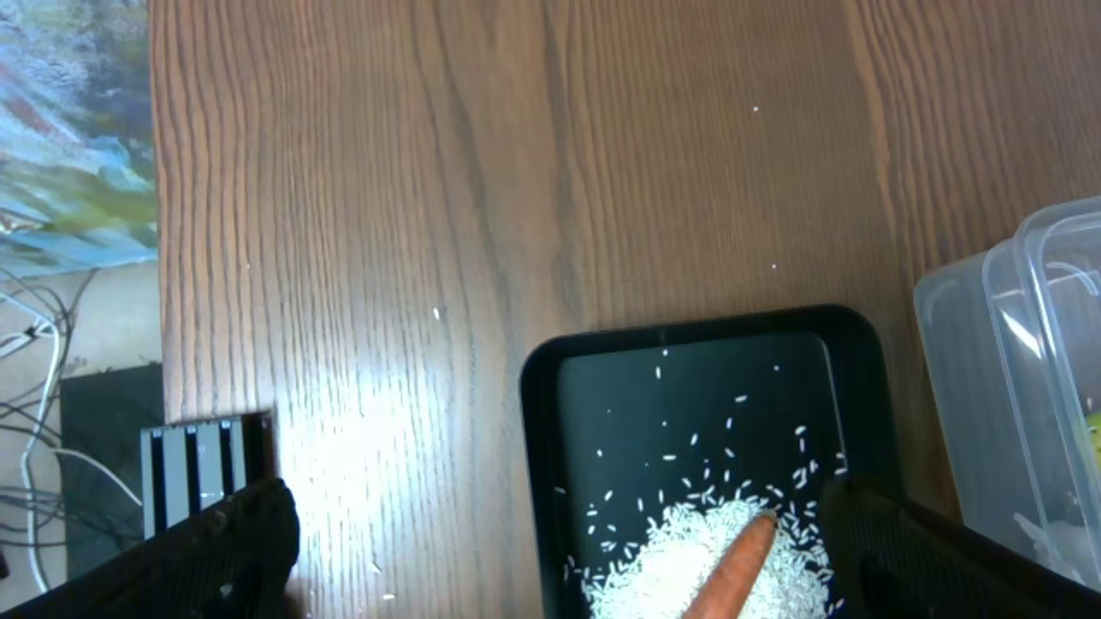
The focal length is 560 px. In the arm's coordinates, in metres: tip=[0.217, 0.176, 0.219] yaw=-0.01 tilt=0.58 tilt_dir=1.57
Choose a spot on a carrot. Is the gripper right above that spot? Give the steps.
Carrot: at (725, 594)
Spot straight below the gripper: (554, 419)
Error right in the picture: about 0.089 m
Error up in the picture: about -0.087 m
Picture right, in the arm's axes = (cos(yaw), sin(yaw)) = (cos(-0.01), sin(-0.01)) = (1.000, -0.010)
Picture up, in the arm's axes = (-sin(yaw), cos(yaw)) = (0.010, 1.000)
Move = error right * picture right + error up * picture up = 0.089 * (1.000, -0.010) + (-0.087) * (0.010, 1.000) = (0.088, -0.088) m
New position = tip + move = (0.217, 0.176) + (0.088, -0.088) = (0.305, 0.088) m
Length of the move = sqrt(0.088^2 + (-0.088)^2) = 0.124 m
Lined up (within 0.02 m)? 0.124 >= 0.02, so no
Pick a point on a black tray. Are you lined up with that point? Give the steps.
Black tray: at (797, 358)
Spot straight below the gripper: (554, 419)
Error right in the picture: about 0.140 m
Error up in the picture: about 0.036 m
Picture right, in the arm's axes = (cos(yaw), sin(yaw)) = (cos(-0.01), sin(-0.01)) = (1.000, -0.010)
Picture up, in the arm's axes = (-sin(yaw), cos(yaw)) = (0.010, 1.000)
Move = error right * picture right + error up * picture up = 0.140 * (1.000, -0.010) + 0.036 * (0.010, 1.000) = (0.140, 0.035) m
New position = tip + move = (0.217, 0.176) + (0.140, 0.035) = (0.357, 0.211) m
Length of the move = sqrt(0.140^2 + 0.035^2) = 0.144 m
Lined up (within 0.02 m)? 0.144 >= 0.02, so no
